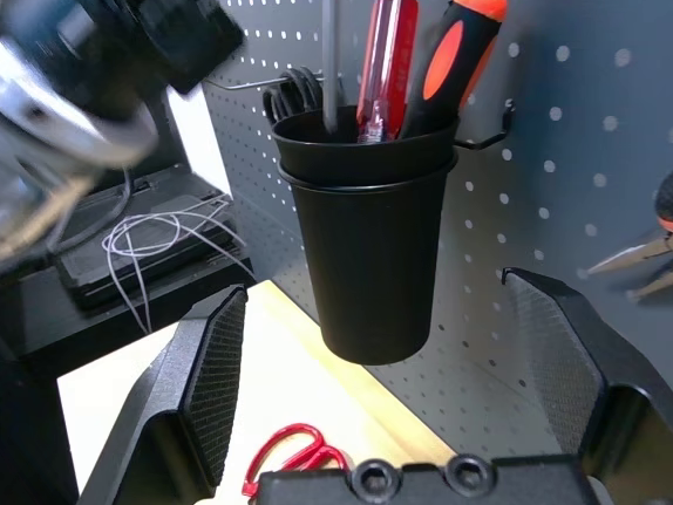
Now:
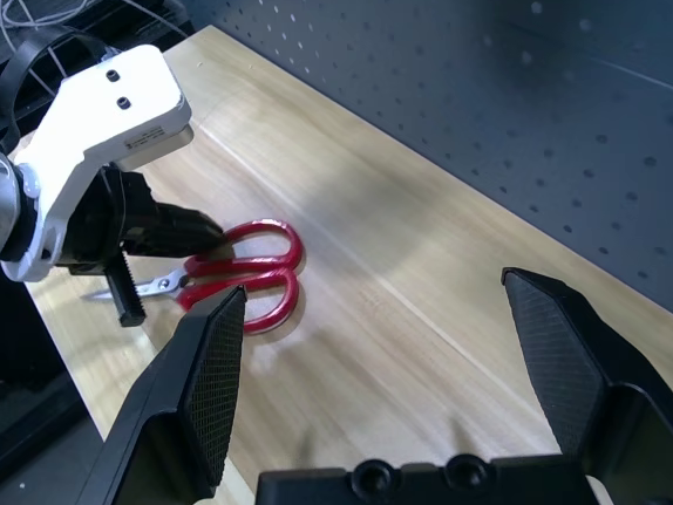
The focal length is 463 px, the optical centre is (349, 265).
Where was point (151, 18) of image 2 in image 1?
[219, 252]
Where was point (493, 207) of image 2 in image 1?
hidden
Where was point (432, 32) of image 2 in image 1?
[430, 350]
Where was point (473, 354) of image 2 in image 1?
out of view
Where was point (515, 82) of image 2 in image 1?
[487, 400]
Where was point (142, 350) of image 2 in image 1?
out of view
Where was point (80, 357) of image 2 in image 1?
out of view
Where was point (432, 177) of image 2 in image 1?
[429, 443]
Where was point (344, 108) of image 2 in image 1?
[364, 369]
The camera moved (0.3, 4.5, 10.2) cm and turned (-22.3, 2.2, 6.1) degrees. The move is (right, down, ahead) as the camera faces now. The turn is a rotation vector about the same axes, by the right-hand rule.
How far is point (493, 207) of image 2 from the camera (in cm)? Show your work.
Same point in image 1: hidden, so can't triangulate
Estimated depth: about 29.9 cm
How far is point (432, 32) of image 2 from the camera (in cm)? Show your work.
Same point in image 1: (430, 350)
Lens distortion: small
With the camera's turn undone = (430, 350) rotated by (22.3, -2.2, -6.1) degrees = (411, 160)
Shift in y = 160 - 32 = 128 px
Pixels from centre = 160 - 265 = -105 px
Depth = (focal length * move down - pixels from centre * move ahead) / shift = (463 * 4.5 - (-105) * 10.2) / 128 = (2083.5 - (-1071)) / 128 = 3154.5 / 128 = 24.6 cm
